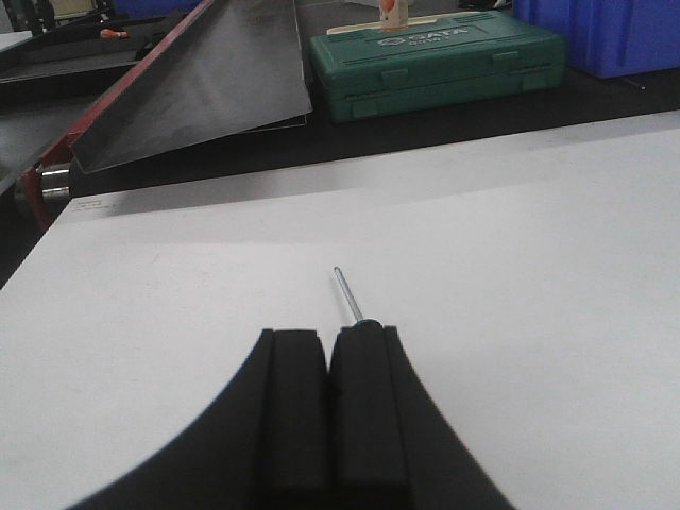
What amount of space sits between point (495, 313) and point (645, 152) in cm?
37.0

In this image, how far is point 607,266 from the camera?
46.2 centimetres

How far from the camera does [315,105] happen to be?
2.559 ft

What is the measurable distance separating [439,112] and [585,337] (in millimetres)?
451

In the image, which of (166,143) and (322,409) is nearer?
(322,409)

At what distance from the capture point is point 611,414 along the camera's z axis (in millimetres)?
331

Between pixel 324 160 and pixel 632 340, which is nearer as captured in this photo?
pixel 632 340

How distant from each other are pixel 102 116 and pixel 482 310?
2.001 feet

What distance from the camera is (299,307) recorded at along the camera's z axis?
1.516 feet

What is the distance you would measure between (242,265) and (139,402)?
17.9 cm

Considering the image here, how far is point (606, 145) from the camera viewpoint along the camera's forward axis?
67.5 centimetres

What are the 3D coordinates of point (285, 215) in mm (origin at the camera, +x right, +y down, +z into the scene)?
(-51, -20, 615)

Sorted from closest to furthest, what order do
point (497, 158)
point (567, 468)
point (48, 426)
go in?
point (567, 468), point (48, 426), point (497, 158)

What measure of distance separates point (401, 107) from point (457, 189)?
0.616 feet

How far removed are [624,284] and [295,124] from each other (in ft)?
1.500

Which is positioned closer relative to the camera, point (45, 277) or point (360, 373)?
point (360, 373)

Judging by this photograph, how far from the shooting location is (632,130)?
705 mm

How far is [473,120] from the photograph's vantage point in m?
0.754

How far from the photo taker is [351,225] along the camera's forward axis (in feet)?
1.892

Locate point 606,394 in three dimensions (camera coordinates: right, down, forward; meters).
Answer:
(0.180, 0.106, 0.345)

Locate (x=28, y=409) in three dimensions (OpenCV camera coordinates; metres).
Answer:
(-0.224, 0.132, 0.394)

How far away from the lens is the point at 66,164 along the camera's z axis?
781 mm

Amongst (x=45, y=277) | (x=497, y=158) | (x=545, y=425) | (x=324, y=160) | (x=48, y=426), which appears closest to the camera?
(x=545, y=425)
